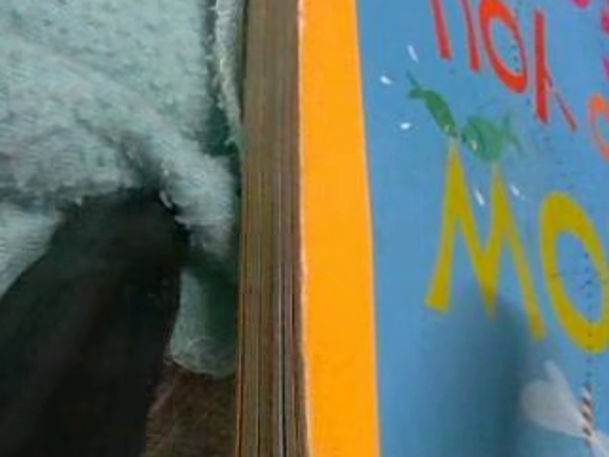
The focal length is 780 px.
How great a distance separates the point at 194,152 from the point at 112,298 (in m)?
0.028

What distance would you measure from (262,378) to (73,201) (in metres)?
0.031

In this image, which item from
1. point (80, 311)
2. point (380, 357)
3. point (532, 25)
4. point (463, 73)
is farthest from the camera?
point (532, 25)

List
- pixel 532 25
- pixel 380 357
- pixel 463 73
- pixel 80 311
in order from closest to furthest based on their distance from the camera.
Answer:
pixel 80 311, pixel 380 357, pixel 463 73, pixel 532 25

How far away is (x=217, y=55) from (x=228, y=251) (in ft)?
0.090

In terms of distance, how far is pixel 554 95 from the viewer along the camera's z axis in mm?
159

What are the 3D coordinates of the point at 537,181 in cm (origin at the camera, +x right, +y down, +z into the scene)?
(4.4, -0.9, 14.3)

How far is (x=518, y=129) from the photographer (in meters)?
0.142

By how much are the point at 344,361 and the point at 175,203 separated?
0.028 meters

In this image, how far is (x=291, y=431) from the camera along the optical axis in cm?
8.4

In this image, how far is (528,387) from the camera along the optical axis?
12.0 cm

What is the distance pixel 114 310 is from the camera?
0.255 ft

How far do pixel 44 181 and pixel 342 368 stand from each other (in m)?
0.040

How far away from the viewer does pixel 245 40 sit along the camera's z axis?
0.105 metres

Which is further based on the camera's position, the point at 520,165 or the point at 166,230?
the point at 520,165

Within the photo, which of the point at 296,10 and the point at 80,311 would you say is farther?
the point at 296,10

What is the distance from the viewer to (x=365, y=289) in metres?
0.097

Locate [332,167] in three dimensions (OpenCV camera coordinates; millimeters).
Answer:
(4, -8, 99)

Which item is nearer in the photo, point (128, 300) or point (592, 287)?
point (128, 300)

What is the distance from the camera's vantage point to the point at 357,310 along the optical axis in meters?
0.095

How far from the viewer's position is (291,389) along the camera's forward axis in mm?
86

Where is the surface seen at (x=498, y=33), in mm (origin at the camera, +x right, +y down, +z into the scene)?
(38, -38, 147)

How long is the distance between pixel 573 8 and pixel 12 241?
14.6 cm
